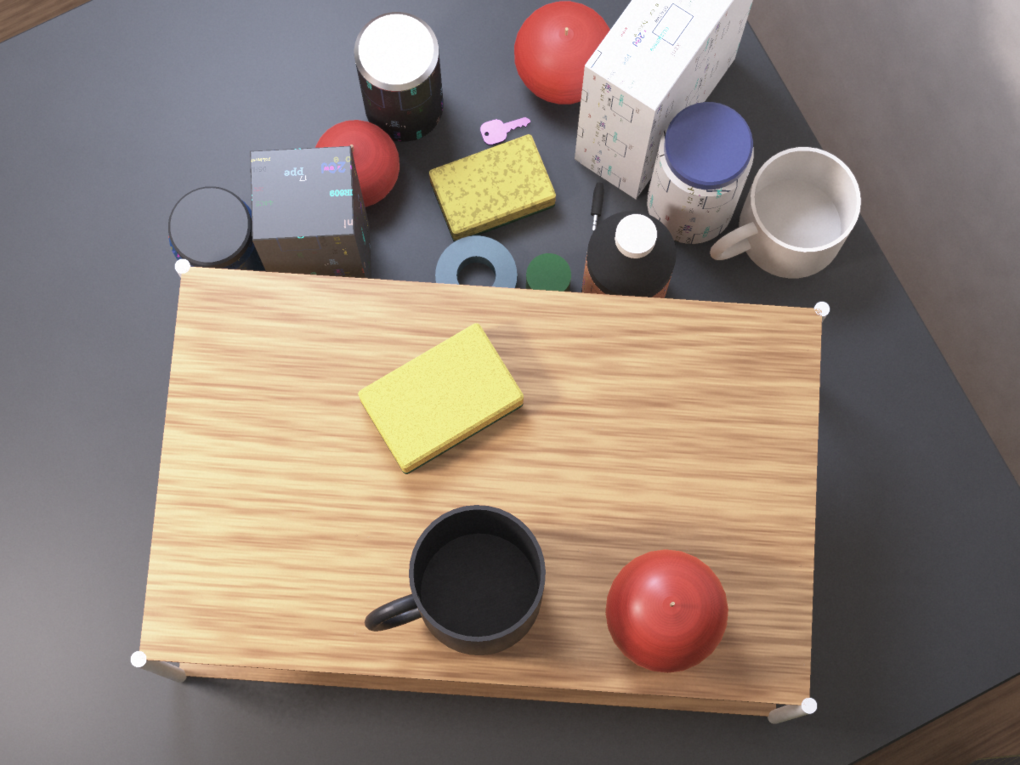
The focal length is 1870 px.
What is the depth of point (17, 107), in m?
1.569
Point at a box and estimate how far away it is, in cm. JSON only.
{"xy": [651, 81], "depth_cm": 135.9}
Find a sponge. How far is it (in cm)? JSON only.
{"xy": [441, 398], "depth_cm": 131.3}
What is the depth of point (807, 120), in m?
2.182
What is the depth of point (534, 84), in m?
1.525
